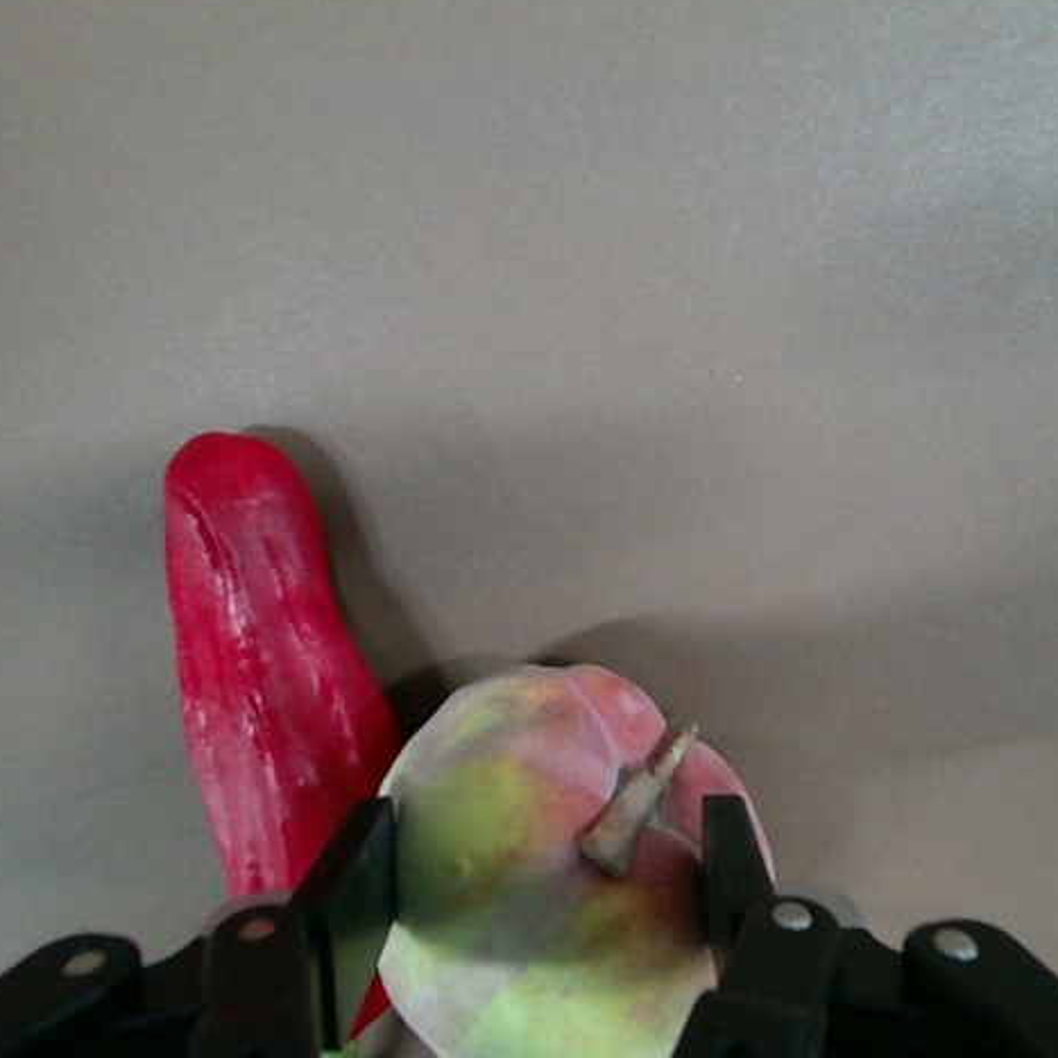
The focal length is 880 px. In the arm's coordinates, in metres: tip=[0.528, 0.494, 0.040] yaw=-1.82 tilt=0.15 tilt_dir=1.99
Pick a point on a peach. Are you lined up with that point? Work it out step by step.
Peach: at (522, 950)
Where the gripper would land: (548, 836)
Gap right in the image ≈ 0.001 m
Gap up in the image ≈ 0.002 m
Image right, in the arm's axes = (cos(yaw), sin(yaw)) = (cos(-1.82), sin(-1.82)) = (-0.247, -0.969)
Image up, in the arm's axes = (-sin(yaw), cos(yaw)) = (0.969, -0.247)
Move = gap right × image right + gap up × image up = 0.001 × (-0.247, -0.969) + 0.002 × (0.969, -0.247) = (0.002, -0.001) m
Target = tip + move = (0.528, 0.494) + (0.002, -0.001) = (0.530, 0.493) m
Distance to move = √(0.002² + (-0.001)²) = 0.002 m
Lined up (within 0.02 m)? 0.002 < 0.02, so yes
